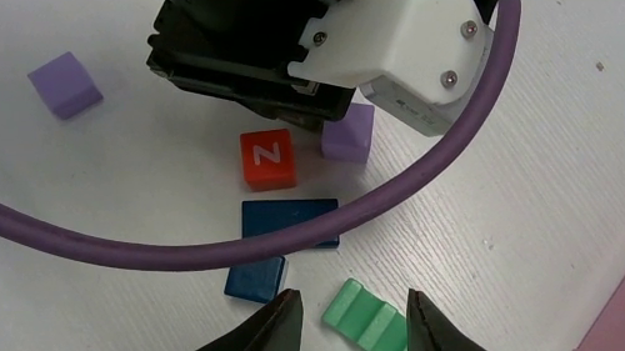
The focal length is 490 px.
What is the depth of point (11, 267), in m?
0.30
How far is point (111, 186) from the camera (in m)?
0.31
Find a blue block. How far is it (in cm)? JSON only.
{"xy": [275, 215], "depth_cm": 30.3}
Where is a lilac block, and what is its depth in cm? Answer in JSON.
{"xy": [64, 84], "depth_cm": 30.3}
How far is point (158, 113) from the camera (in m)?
0.32
